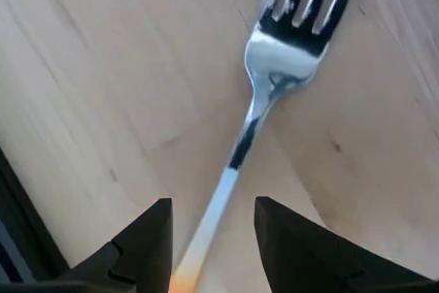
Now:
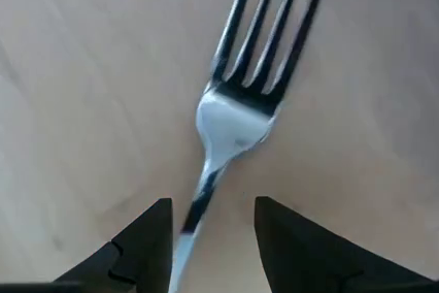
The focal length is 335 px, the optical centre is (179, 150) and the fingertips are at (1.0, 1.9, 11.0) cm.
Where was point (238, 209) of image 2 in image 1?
[281, 148]
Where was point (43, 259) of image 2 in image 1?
[102, 190]
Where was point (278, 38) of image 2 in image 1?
out of view
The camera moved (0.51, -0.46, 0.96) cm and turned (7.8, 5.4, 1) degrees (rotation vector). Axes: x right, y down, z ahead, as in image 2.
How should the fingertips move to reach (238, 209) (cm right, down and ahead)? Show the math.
In image 1: (281, 148)
Lens distortion: small
Corrected for the turn = (281, 148) rotated by (-7.8, -5.4, -1) degrees = (248, 192)
Disparity in y = 192 - 209 = -17 px
Pixels from centre = 192 - 150 = 42 px
Depth = (focal length * move down - pixels from centre * move ahead) / disparity = (335 * (-0.46) - 42 * 0.96) / (-17) = (-154.1 - 40.32) / (-17) = -194.42 / (-17) = 11.4 cm
Right of the camera = (x - centre x) * depth / focal length = (238 - 179) * 11.4 / 335 = 2.0 cm
Down from the camera = (y - centre y) * depth / focal length = (209 - 150) * 11.4 / 335 = 2.0 cm
From the fingertips = (right, down, depth) - fingertips = (2.0, 2.0, 11.4) - (1.0, 1.9, 11.0) = (1.0, 0.1, 0.4) cm
Between the fingers? yes
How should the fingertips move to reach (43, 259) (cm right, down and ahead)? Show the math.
In image 1: (102, 190)
Lens distortion: small
Corrected for the turn = (102, 190) rotated by (-7.8, -5.4, -1) degrees = (66, 241)
Disparity in x = 66 - 43 = 23 px
Pixels from centre = 66 - 179 = -113 px
Depth = (focal length * move right - pixels from centre * move ahead) / disparity = (335 * 0.51 - (-113) * 0.96) / 23 = (170.85 - (-108.48)) / 23 = 279.33 / 23 = 12.1 cm
Right of the camera = (x - centre x) * depth / focal length = (43 - 179) * 12.1 / 335 = -4.9 cm
Down from the camera = (y - centre y) * depth / focal length = (259 - 150) * 12.1 / 335 = 3.9 cm
From the fingertips = (right, down, depth) - fingertips = (-4.9, 3.9, 12.1) - (1.0, 1.9, 11.0) = (-5.9, 2.0, 1.1) cm
Between the fingers? no
